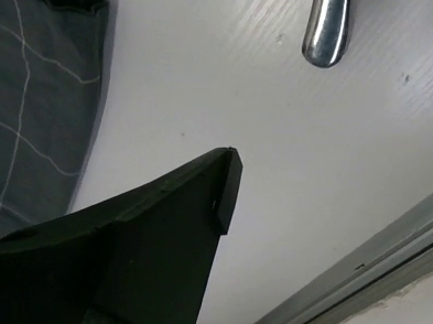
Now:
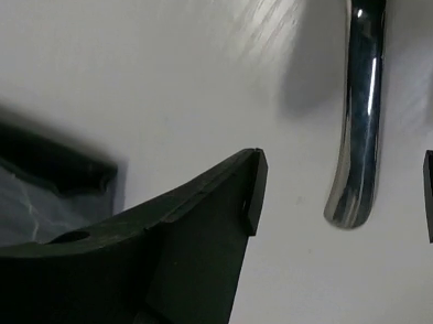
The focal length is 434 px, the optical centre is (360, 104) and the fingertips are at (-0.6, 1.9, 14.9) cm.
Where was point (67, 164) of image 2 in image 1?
out of view
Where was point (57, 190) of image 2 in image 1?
[50, 3]
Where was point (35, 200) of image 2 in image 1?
[26, 12]
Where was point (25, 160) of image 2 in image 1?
out of view
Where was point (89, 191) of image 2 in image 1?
[81, 11]
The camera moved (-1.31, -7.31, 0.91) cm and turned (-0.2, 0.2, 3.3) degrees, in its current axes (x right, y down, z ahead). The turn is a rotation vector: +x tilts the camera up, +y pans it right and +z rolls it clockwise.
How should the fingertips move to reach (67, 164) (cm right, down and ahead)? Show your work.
In image 1: out of view, so can't triangulate
Depth ≈ 18.7 cm
Right of the camera ≈ -12.8 cm
Down from the camera ≈ 2.6 cm
From the fingertips = (right, down, depth) - fingertips = (-12.8, 2.6, 18.7) - (-0.6, 1.9, 14.9) = (-12.2, 0.7, 3.8) cm
Between the fingers? no
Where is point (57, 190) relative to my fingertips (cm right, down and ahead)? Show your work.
In image 1: (50, 3)
Lens distortion: small
With the camera's turn undone = (50, 3) rotated by (0.2, -0.2, -3.3) degrees = (42, 19)
Parallax in y = 19 - 190 = -171 px
Pixels from centre = 19 - 104 = -85 px
Depth = (focal length * move down - pixels from centre * move ahead) / parallax = (434 * (-7.31) - (-85) * 0.91) / (-171) = (-3172.54 - (-77.35)) / (-171) = -3095.19 / (-171) = 18.1 cm
Right of the camera ≈ -12.8 cm
Down from the camera ≈ 3.6 cm
From the fingertips = (right, down, depth) - fingertips = (-12.8, 3.6, 18.1) - (-0.6, 1.9, 14.9) = (-12.2, 1.7, 3.2) cm
Between the fingers? no
